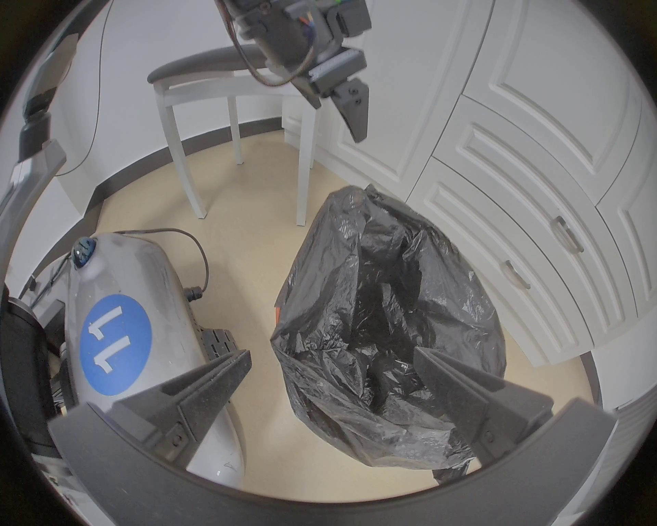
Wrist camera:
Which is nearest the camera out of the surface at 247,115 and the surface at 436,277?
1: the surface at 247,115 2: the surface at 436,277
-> 2
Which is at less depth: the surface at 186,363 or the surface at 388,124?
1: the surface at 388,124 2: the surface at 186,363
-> 2
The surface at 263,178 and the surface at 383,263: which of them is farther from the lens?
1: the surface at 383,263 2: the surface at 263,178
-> 2
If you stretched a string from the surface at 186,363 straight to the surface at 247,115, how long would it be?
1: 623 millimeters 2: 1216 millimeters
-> 2
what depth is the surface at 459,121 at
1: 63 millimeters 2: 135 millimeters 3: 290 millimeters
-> 3
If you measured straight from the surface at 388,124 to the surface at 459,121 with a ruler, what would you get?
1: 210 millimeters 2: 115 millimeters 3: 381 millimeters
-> 1
